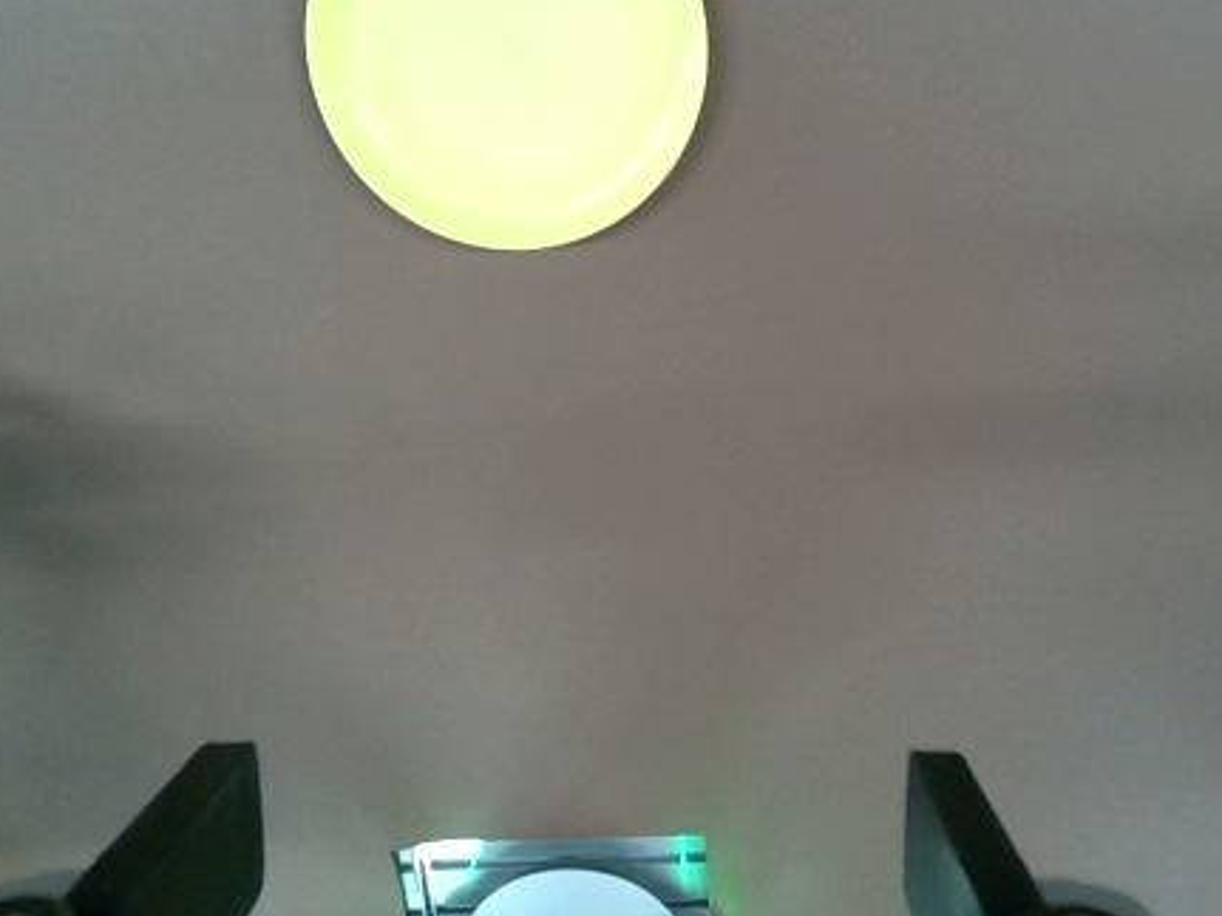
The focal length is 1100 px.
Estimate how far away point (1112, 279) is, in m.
0.56
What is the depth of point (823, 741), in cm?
65.8
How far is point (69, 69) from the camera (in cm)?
52.3
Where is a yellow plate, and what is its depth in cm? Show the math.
Pixel: (506, 7)
Endpoints: (307, 41), (707, 41)
Span in the image = 707 − 307 = 400 px
Actual span ≈ 18.5 cm
Depth = focal length × actual span / span in the image = 1100 × 18.5 / 400 = 50.9 cm
